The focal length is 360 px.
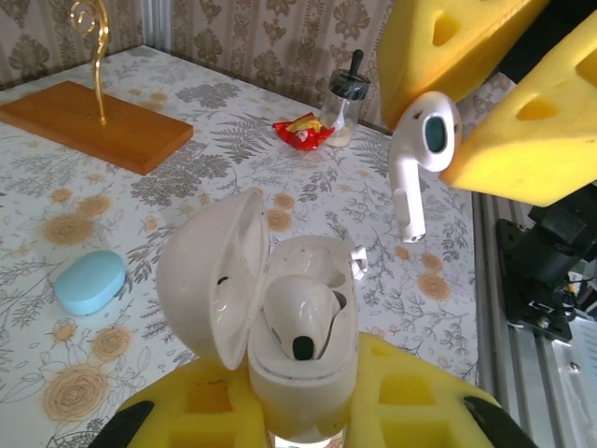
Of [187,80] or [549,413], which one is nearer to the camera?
[549,413]

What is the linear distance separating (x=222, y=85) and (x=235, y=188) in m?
0.317

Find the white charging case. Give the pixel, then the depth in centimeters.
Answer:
[308, 373], 5.8 centimeters

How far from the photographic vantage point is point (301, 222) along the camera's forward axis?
1.492ft

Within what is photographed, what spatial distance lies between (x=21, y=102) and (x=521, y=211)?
762mm

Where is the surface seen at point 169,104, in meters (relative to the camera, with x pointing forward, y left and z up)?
(0.599, 0.219, 0.199)

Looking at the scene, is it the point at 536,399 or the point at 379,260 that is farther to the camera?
the point at 379,260

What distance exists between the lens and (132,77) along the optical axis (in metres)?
0.637

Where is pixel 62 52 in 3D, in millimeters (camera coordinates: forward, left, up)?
(606, 404, 289)

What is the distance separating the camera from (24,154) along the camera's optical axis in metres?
0.434

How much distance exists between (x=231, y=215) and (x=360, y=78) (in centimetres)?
54.9

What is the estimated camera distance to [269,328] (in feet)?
0.216

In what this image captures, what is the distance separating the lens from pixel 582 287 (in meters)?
0.486

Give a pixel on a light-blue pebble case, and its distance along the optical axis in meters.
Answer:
(90,280), 0.303 meters

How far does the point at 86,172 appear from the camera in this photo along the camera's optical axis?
435 mm

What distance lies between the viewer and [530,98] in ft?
0.212

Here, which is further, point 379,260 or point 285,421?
point 379,260

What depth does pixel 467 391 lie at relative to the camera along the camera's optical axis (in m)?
0.063

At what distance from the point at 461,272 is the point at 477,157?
42.7 centimetres
